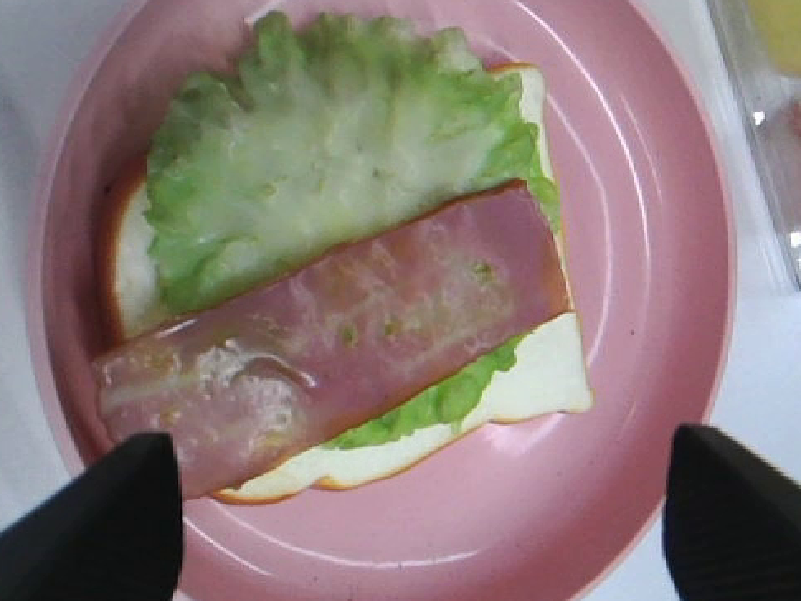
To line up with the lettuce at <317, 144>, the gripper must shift left.
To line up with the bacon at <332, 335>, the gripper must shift left.
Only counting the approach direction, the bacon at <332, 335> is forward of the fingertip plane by eight centimetres.
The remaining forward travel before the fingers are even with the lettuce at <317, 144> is ten centimetres.
